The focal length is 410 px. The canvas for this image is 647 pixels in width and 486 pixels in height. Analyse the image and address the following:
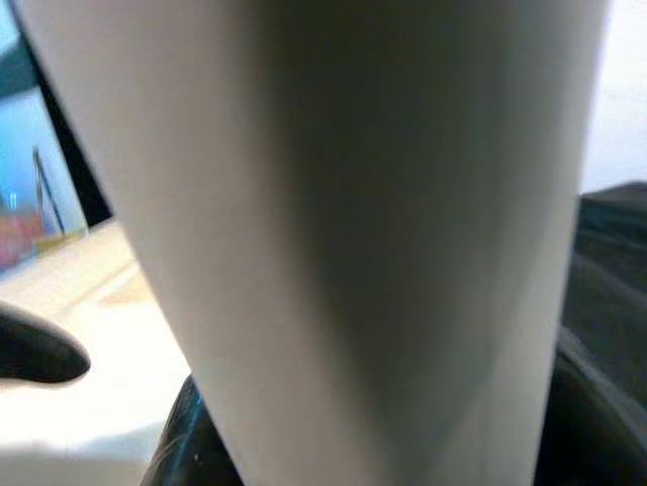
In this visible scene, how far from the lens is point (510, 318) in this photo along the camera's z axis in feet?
0.196

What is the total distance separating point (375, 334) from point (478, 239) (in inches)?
0.70

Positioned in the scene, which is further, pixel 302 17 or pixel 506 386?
pixel 506 386

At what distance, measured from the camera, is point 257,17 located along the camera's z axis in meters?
0.038

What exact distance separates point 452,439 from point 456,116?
0.151 feet

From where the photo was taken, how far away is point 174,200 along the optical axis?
0.048m

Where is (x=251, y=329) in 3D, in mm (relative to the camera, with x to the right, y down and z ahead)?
(-10, 11, 52)

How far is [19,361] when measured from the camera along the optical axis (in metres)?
0.153

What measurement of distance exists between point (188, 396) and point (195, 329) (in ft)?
0.051

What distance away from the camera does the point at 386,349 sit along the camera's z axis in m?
0.052

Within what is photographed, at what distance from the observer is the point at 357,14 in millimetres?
38

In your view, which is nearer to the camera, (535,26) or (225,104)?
(225,104)

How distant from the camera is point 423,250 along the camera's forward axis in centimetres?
4.8

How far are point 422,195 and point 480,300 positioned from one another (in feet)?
0.062

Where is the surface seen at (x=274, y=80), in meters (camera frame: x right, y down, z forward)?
(-0.005, -0.016, 0.040)

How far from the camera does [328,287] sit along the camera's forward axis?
4.9 centimetres

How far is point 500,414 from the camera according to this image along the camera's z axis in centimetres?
6.0

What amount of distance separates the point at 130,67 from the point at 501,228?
1.96 inches

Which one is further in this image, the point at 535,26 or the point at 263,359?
the point at 535,26

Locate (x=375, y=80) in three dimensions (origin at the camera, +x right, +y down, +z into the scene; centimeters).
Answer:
(0.5, -1.6, 4.1)
